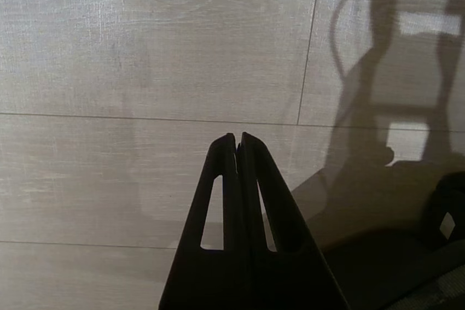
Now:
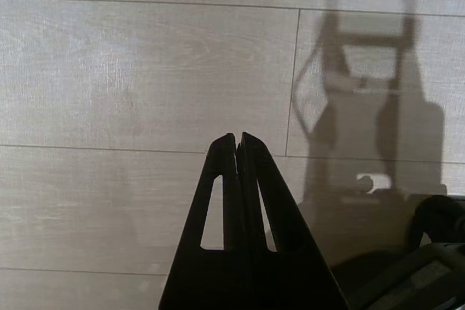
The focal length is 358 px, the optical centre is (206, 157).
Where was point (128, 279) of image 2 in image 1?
[125, 252]
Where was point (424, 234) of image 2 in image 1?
[447, 214]
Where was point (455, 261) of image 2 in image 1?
out of view
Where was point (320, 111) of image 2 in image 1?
[342, 74]
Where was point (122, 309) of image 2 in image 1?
[119, 280]
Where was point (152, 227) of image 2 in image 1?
[148, 200]
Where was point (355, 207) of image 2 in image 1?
[371, 180]
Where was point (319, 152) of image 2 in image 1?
[336, 121]
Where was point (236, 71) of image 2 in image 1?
[243, 25]
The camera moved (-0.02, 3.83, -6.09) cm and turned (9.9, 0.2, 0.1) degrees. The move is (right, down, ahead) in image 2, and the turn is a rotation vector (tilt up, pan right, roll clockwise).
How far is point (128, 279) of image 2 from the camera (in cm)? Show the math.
Match in image 1: (125, 252)
Lens distortion: small
Corrected for the turn = (125, 252) rotated by (-9.9, -0.2, -0.1) degrees = (119, 322)
Shift in y = 322 - 279 = 43 px
Pixels from centre = 322 - 157 = 165 px
Depth = (focal length * move down - pixels from centre * move ahead) / shift = (358 * 3.83 - 165 * (-6.09)) / 43 = (1371.14 - (-1004.85)) / 43 = 2375.99 / 43 = 55.3 cm
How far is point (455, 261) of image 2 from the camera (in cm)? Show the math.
Match in image 1: out of view, so can't triangulate
Depth by eye ~ 31.8 cm
